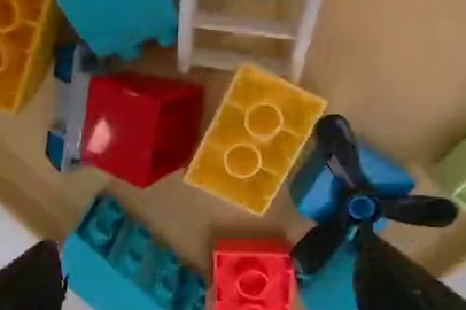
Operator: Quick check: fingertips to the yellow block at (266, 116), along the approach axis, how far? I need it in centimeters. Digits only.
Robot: 6.5
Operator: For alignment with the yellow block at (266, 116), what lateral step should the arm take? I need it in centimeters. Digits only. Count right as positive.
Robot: 2.0
